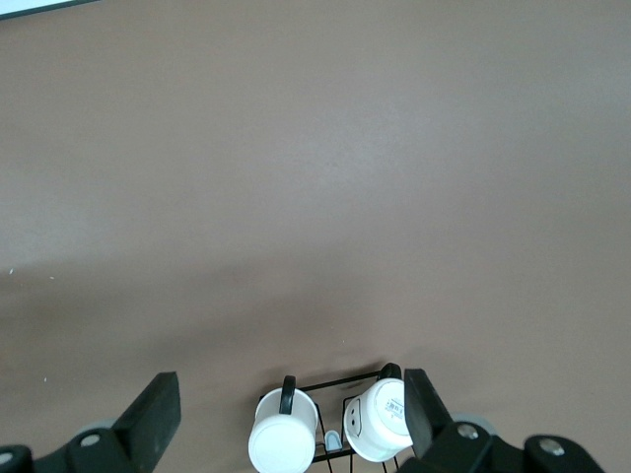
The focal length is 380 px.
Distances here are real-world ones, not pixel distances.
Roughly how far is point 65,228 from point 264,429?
1.434ft

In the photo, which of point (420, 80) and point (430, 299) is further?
point (430, 299)

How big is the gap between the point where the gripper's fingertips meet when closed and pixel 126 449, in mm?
70

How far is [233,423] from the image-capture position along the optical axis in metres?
0.642

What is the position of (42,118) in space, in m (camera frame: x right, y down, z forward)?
(-0.423, -0.184, 0.581)

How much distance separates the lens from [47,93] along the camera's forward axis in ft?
1.893

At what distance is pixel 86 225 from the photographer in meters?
0.600

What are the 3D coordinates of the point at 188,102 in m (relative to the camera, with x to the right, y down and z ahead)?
(-0.199, -0.208, 0.585)

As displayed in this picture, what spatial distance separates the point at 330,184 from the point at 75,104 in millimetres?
411

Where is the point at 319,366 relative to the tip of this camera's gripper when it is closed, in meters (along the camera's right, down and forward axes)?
(0.014, 0.154, 0.472)

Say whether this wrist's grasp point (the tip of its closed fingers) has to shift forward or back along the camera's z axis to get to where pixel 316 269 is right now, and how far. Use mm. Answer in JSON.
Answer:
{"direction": "forward", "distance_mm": 454}

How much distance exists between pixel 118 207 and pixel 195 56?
26.3 centimetres

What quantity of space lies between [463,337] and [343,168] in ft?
1.133

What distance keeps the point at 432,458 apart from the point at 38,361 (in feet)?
2.408

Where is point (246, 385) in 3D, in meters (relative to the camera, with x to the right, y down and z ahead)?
(-0.119, 0.247, 0.636)

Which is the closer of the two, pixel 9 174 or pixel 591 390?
pixel 9 174

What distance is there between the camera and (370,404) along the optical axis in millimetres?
505

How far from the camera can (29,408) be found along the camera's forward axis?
0.627 meters

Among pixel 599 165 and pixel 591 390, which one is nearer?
pixel 599 165

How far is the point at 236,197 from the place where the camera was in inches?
23.72

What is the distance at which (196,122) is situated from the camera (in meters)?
0.589

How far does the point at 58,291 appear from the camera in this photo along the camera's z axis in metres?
0.610

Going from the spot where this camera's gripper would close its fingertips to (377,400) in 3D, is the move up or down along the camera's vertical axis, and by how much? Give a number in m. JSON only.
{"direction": "down", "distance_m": 0.155}

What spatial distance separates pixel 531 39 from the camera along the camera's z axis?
0.587 metres

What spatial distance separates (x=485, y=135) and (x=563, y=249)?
9.06 inches
